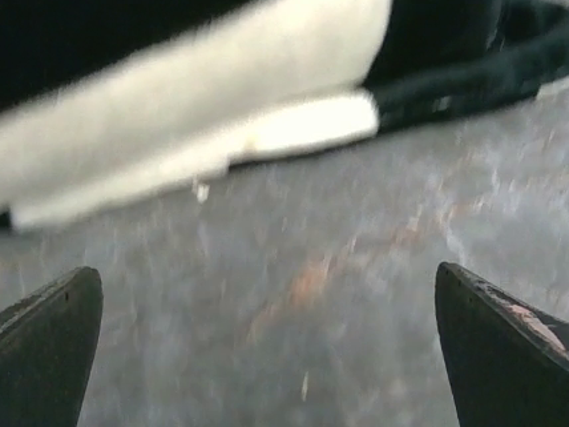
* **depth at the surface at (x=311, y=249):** 9in
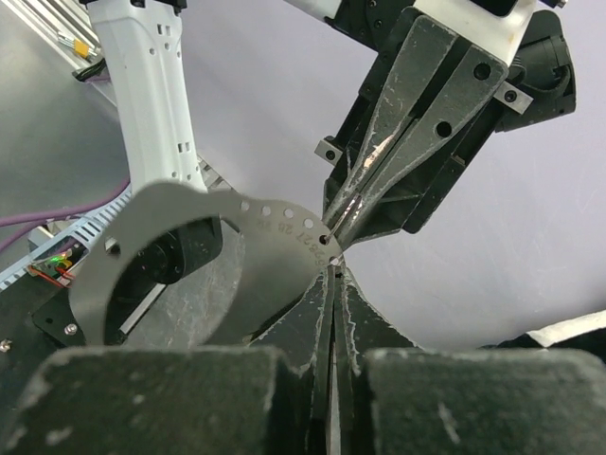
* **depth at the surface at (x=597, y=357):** 22in
